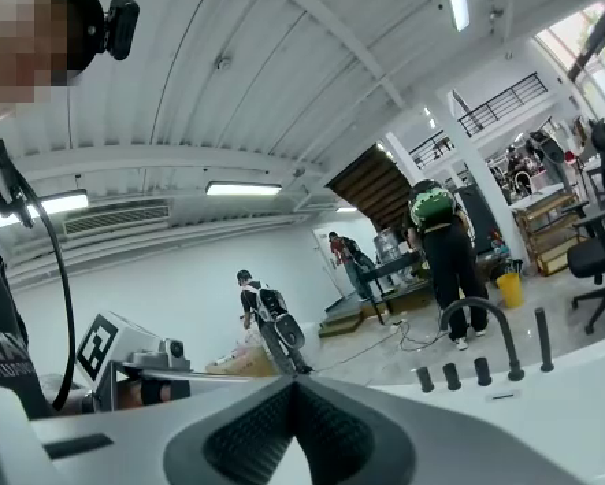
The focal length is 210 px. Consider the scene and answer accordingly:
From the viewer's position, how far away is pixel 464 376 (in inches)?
41.34

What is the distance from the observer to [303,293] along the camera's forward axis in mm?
4261

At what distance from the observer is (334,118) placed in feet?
8.46

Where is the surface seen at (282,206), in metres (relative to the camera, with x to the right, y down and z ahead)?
(-0.401, -0.747, 4.222)

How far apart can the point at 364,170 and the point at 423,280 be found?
224.9 centimetres

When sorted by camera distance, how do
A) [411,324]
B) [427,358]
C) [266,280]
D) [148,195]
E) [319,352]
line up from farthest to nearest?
[266,280] → [319,352] → [411,324] → [148,195] → [427,358]

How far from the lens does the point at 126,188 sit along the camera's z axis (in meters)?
1.81

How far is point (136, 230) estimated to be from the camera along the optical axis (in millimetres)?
2058

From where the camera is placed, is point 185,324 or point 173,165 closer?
point 173,165

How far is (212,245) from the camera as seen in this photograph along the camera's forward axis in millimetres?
3363

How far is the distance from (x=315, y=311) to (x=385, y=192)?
2943 mm

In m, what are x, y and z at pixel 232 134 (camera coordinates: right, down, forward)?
(-0.745, -1.187, 2.099)

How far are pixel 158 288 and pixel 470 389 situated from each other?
3288mm

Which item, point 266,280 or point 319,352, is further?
point 266,280

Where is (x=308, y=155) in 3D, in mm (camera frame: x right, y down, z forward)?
(102, -1354, 3157)

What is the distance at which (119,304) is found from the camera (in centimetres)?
204.6

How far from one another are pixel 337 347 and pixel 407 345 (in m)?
1.23

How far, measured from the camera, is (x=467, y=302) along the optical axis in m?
0.47

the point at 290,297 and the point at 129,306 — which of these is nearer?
the point at 129,306

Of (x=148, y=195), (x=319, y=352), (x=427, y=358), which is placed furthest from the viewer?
(x=319, y=352)

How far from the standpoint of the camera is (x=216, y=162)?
2099mm

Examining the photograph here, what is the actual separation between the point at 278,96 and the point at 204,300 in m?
2.84

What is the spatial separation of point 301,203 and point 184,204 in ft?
6.97
